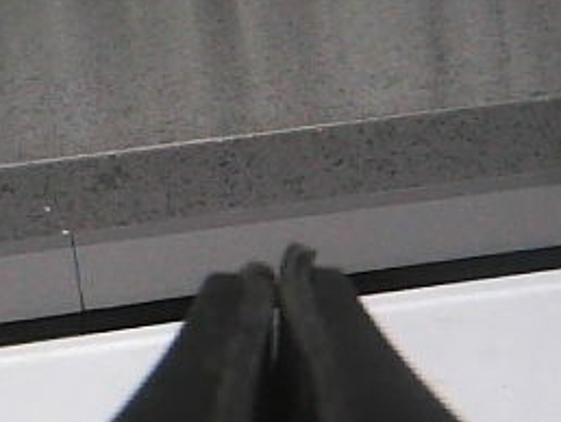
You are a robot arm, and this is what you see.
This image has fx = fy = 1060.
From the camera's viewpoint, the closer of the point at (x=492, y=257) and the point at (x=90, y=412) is the point at (x=90, y=412).
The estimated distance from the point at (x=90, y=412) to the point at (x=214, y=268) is 0.10 meters.
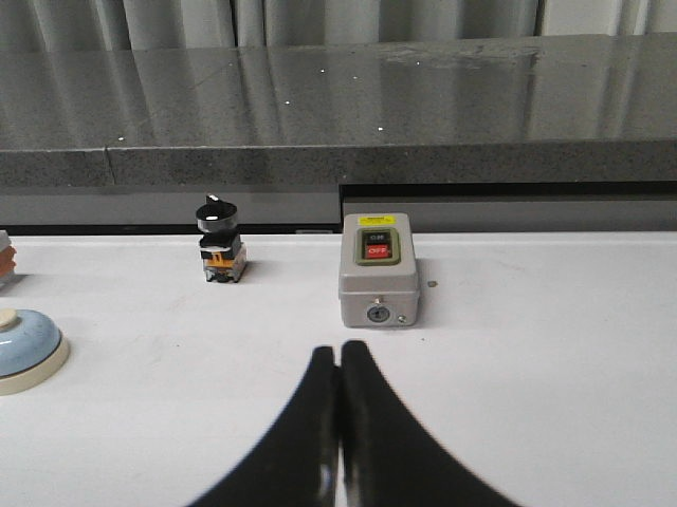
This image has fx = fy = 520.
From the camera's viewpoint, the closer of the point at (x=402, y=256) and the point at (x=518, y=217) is the point at (x=402, y=256).
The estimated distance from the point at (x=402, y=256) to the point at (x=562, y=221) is 0.21 meters.
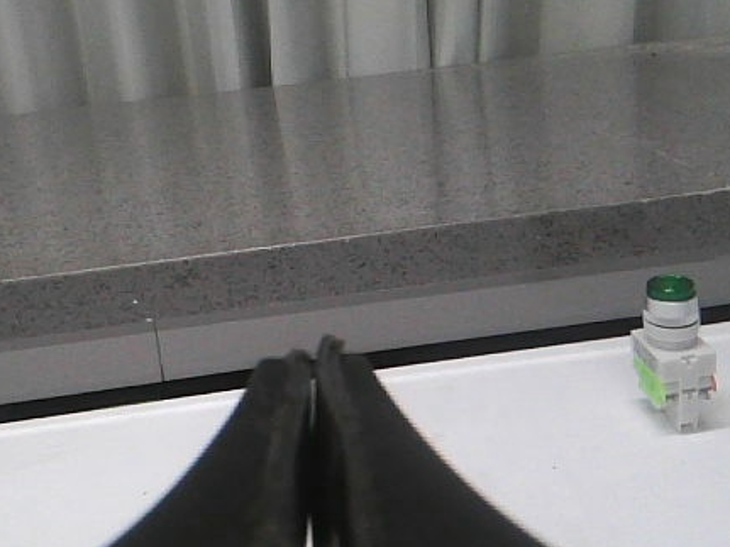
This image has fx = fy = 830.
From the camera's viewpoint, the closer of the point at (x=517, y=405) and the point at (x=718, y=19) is the point at (x=517, y=405).
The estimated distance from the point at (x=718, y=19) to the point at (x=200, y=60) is 0.73 meters.
